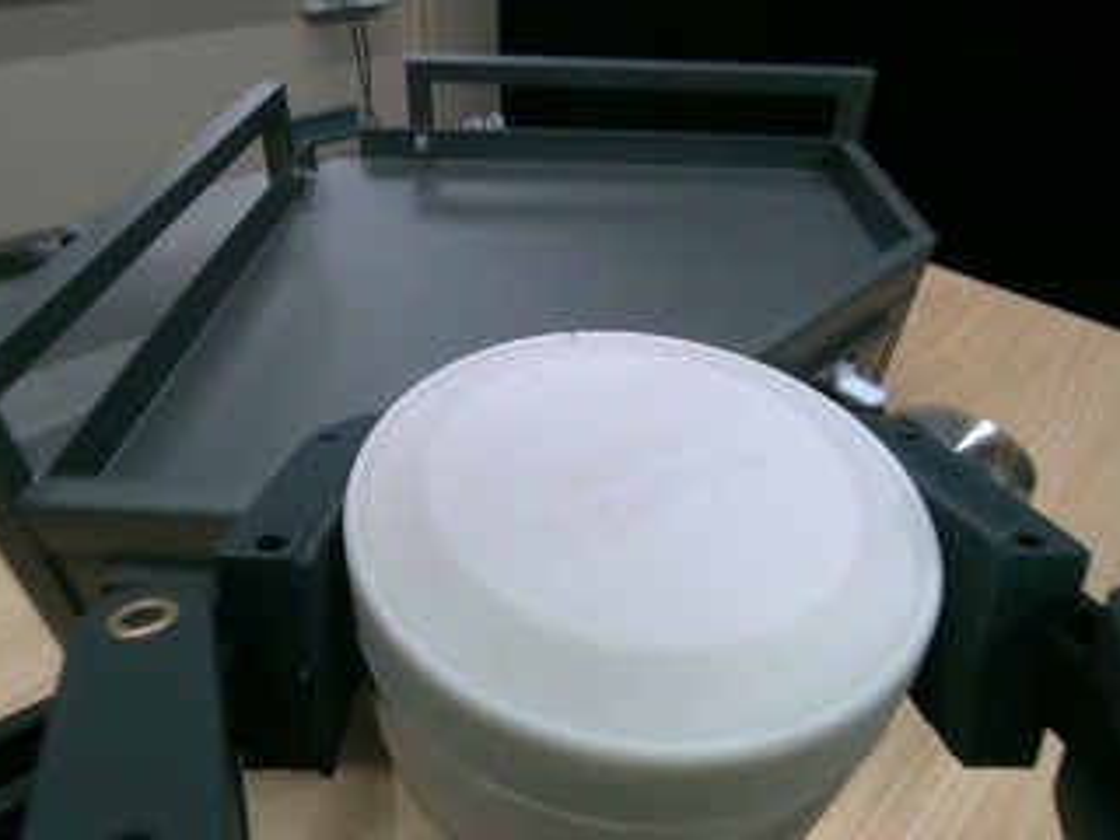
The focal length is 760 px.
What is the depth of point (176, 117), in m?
1.494
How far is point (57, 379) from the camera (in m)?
1.636
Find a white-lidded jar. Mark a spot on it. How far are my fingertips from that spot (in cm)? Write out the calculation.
Where the fingertips would meet: at (593, 471), depth ≈ 11.4 cm
White-lidded jar: at (645, 554), depth ≈ 7.0 cm
Forward = object depth - fingertip depth = 7.0 - 11.4 = -4.4 cm
Right of the fingertips ≈ 0.1 cm
Down from the fingertips ≈ 0.5 cm
Straight-line distance = √(forward² + right² + down²) = √((-4.4)² + 0.1² + 0.5²) = 4.4 cm
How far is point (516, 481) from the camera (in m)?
0.076
